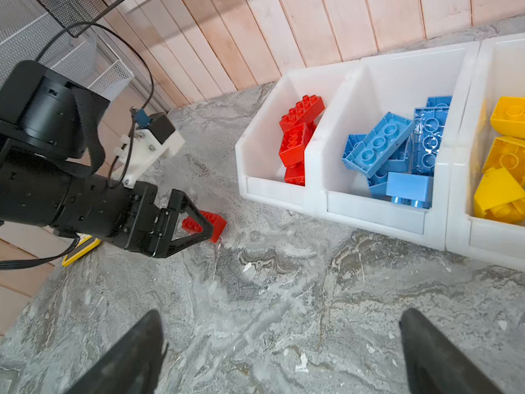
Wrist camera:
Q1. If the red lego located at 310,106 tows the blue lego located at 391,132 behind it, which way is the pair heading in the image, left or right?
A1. left

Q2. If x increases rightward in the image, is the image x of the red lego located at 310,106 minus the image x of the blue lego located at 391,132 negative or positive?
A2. negative

